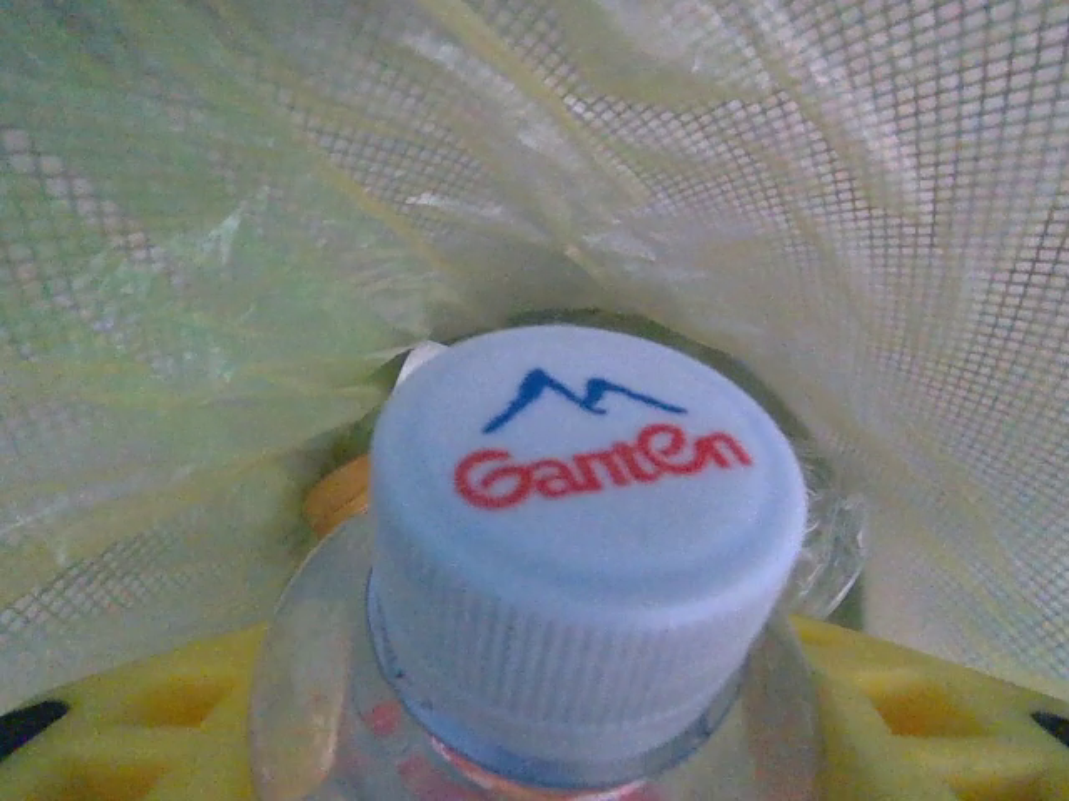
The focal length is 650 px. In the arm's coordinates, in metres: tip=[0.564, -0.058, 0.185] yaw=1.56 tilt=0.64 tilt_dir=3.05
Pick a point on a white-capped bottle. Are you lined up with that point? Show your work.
White-capped bottle: at (543, 621)
Spot straight below the gripper: (543, 638)
Error right in the image ≈ -0.002 m
Error up in the image ≈ 0.009 m
Image right, in the arm's axes = (cos(yaw), sin(yaw)) = (cos(1.56), sin(1.56)) = (0.011, 1.000)
Image up, in the arm's axes = (-sin(yaw), cos(yaw)) = (-1.000, 0.011)
Move = error right × image right + error up × image up = -0.002 × (0.011, 1.000) + 0.009 × (-1.000, 0.011) = (-0.009, -0.002) m
New position = tip + move = (0.564, -0.058) + (-0.009, -0.002) = (0.555, -0.060) m
Distance to move = √((-0.009)² + (-0.002)²) = 0.009 m
Lined up (within 0.02 m)? 0.009 < 0.02, so yes
